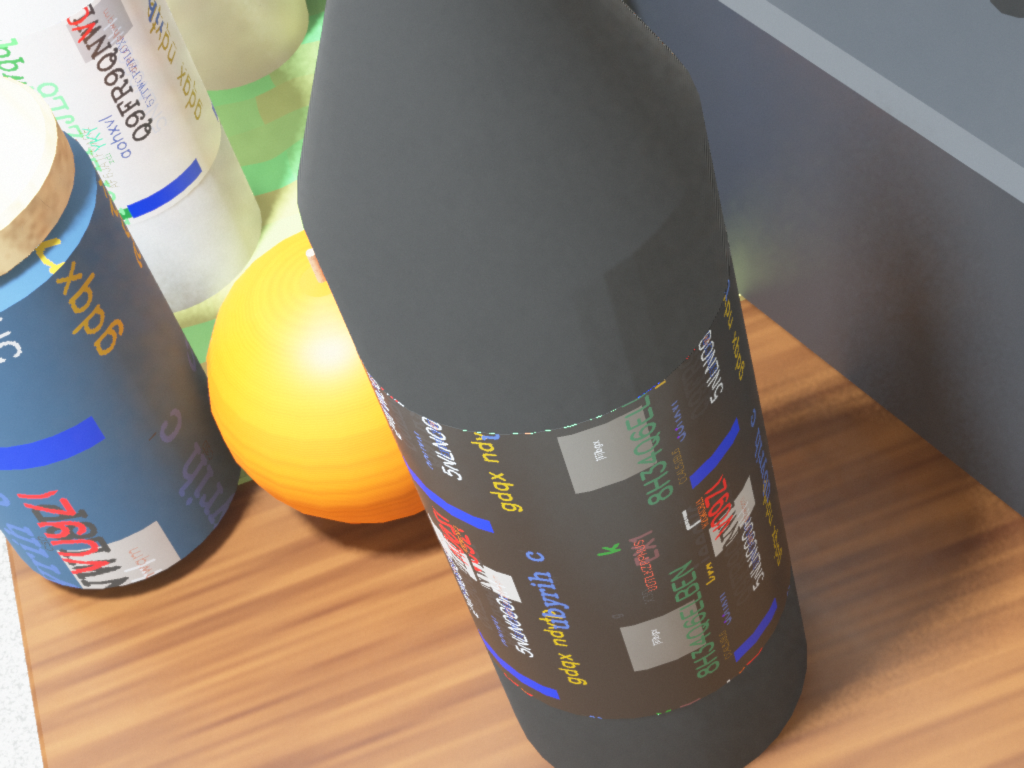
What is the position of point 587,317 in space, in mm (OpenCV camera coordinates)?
(13, -12, 357)

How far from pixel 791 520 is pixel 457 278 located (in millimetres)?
209

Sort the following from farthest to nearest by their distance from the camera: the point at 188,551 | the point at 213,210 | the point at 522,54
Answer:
the point at 213,210 → the point at 188,551 → the point at 522,54

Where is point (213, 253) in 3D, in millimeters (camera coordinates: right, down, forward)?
(-89, -39, 615)

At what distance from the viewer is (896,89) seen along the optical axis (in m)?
0.450

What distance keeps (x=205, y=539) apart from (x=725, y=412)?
0.214 m

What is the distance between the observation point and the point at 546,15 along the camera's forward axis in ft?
1.094

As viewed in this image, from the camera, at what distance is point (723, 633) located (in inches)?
17.68

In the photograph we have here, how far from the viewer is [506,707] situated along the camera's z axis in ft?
1.699

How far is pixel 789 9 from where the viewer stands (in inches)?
25.32

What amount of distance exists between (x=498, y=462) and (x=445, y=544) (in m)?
0.056

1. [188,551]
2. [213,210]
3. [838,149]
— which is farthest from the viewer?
[213,210]

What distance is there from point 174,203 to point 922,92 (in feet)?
0.731

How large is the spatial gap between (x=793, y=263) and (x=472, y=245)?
20.8 centimetres

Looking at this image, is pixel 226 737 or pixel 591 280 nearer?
pixel 591 280

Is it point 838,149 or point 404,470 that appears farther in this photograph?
point 404,470

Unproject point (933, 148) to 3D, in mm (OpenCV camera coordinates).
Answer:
(90, -50, 440)

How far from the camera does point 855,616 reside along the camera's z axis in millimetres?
513

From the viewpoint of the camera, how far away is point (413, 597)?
0.544m

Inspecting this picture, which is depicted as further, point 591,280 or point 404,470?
point 404,470

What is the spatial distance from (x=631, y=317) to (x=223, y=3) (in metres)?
0.327

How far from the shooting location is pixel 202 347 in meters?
0.612

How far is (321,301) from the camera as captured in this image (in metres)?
0.510
